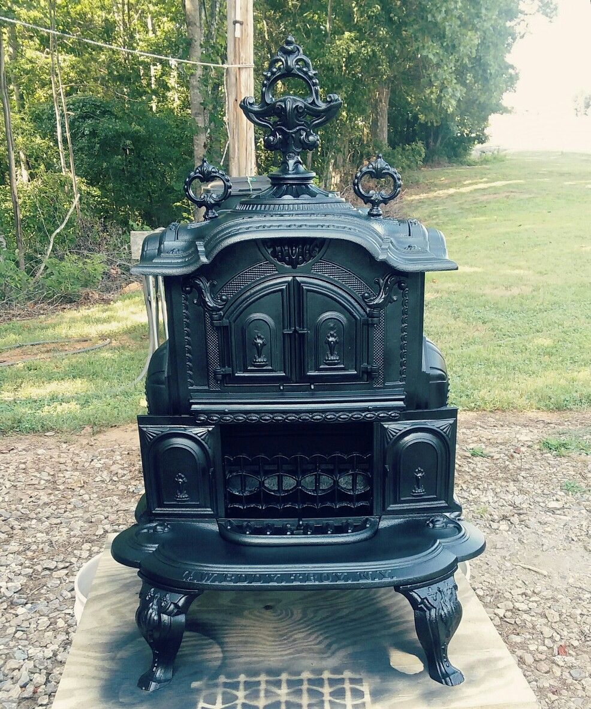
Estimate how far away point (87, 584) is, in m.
2.523
